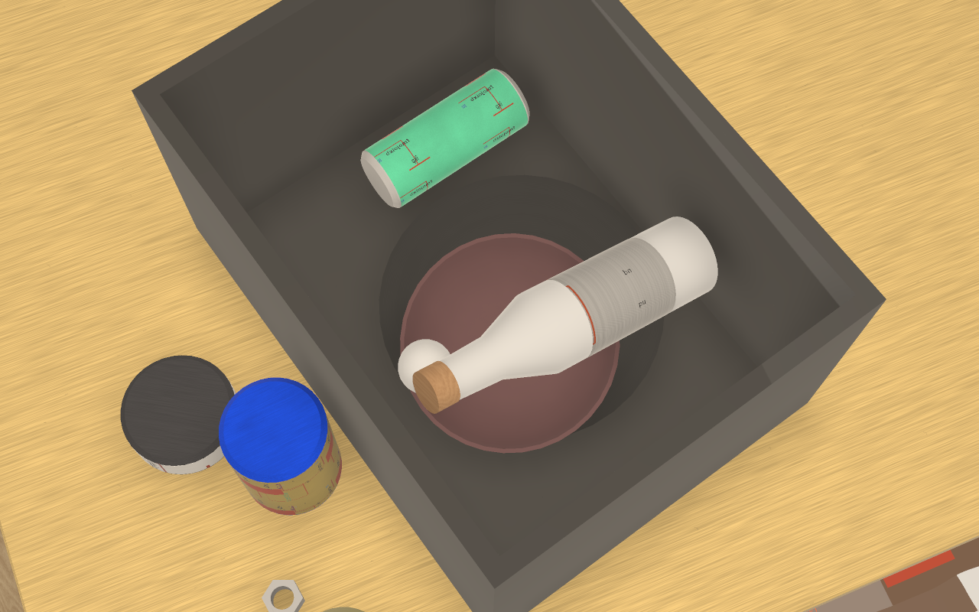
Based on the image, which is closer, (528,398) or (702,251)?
(702,251)

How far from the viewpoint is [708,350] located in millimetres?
1063

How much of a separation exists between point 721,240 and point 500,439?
0.215 metres

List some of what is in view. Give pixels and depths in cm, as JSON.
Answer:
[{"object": "can", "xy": [445, 138], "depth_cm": 107.1}]

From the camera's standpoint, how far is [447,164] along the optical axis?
1.078 m

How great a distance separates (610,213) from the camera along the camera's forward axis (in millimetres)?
1079

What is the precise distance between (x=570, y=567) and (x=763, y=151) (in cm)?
39.8

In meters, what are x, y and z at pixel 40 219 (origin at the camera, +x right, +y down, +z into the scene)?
(-0.361, -0.069, 1.103)

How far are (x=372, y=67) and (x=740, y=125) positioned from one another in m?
0.313

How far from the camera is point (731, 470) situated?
40.65 inches

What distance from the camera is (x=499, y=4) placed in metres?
1.077

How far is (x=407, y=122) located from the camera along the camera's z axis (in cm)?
113.3

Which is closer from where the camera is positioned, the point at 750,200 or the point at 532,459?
the point at 750,200

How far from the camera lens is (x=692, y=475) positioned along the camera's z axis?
0.954 meters

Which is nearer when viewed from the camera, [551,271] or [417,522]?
[417,522]

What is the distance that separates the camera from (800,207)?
868mm

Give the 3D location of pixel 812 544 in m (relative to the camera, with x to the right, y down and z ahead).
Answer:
(0.238, 0.176, 1.013)

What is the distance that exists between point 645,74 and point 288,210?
33.2 cm
